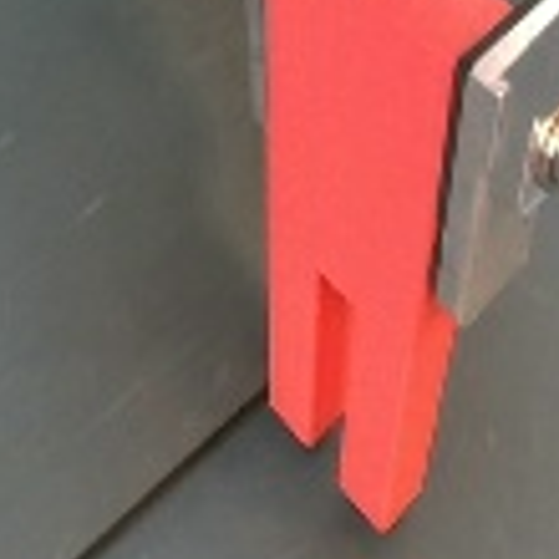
Identify the one closer to the camera: point <470, 251> or point <185, 398>.
A. point <185, 398>
B. point <470, 251>
B. point <470, 251>

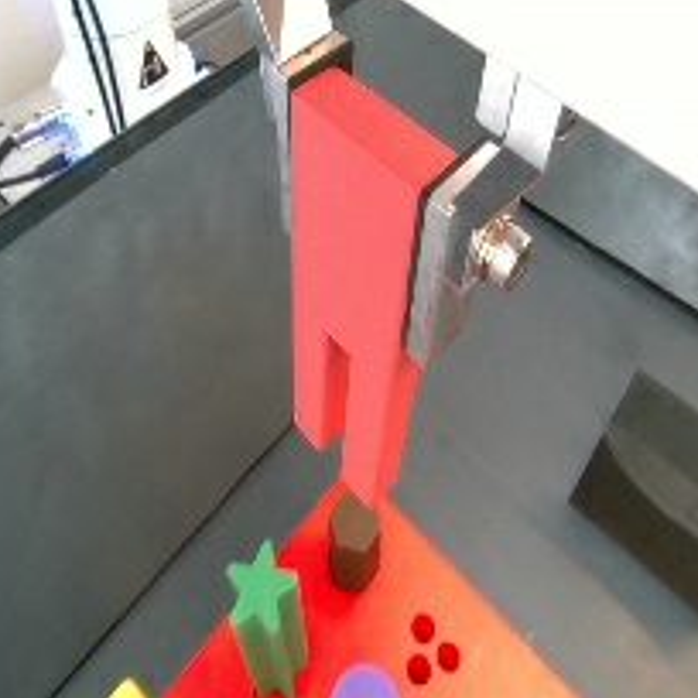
Identify the one closer to the camera: point <39, 487> or point <405, 480>.
A. point <39, 487>
B. point <405, 480>
A. point <39, 487>

